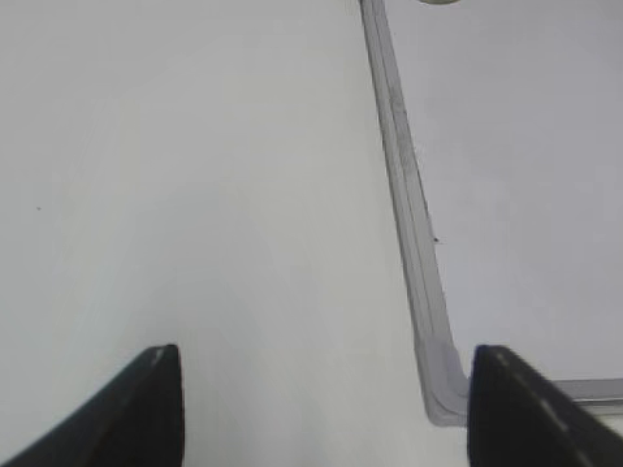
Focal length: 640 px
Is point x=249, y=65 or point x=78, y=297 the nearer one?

point x=78, y=297

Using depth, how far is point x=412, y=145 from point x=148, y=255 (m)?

0.20

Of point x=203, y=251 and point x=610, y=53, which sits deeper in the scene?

point x=610, y=53

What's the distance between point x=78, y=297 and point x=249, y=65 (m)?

0.24

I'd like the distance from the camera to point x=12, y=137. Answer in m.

0.48

